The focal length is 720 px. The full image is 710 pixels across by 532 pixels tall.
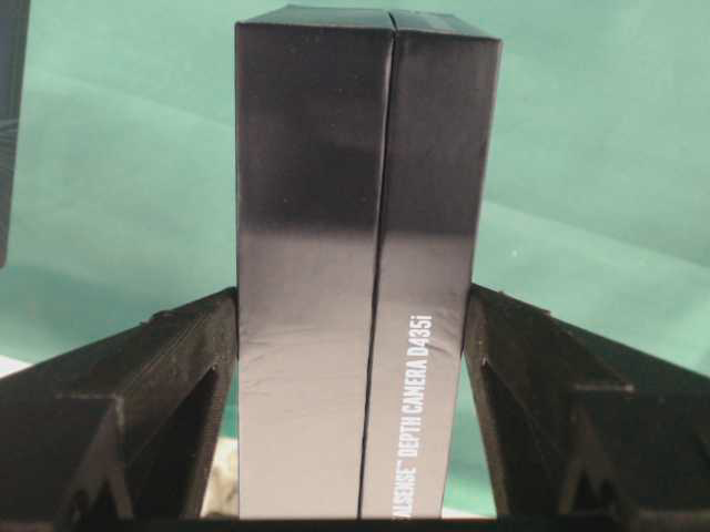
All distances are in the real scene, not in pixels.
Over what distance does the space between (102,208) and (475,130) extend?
42.5 cm

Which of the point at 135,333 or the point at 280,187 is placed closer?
the point at 135,333

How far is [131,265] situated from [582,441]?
18.65 inches

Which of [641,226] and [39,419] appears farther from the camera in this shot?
[641,226]

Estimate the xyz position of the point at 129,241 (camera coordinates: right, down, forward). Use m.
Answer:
(-0.159, -0.025, 0.518)

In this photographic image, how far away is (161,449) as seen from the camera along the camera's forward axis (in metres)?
0.124

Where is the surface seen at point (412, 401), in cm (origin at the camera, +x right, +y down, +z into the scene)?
(1.4, 2.9, 16.4)

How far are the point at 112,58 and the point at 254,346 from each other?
1.257 feet

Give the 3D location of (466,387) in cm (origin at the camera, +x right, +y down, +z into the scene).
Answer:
(8.5, 8.2, 52.7)

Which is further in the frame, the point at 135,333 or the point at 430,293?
the point at 430,293

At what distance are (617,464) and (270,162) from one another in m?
0.086

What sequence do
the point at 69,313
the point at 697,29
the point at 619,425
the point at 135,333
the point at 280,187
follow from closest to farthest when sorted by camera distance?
the point at 619,425 → the point at 135,333 → the point at 280,187 → the point at 697,29 → the point at 69,313

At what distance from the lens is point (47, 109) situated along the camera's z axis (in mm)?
495

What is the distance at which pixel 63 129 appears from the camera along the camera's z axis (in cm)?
49.8

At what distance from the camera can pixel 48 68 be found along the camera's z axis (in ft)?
1.593

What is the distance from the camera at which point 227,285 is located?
0.520 metres

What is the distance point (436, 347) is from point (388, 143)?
4.7 cm

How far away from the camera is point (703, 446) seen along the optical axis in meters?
0.080

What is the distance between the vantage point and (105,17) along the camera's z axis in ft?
1.539

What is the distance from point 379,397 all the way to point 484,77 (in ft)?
0.241

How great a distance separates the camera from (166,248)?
1.695 feet

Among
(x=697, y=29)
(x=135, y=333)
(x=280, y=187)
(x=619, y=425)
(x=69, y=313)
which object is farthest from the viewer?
(x=69, y=313)

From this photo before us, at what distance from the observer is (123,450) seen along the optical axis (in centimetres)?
9.3
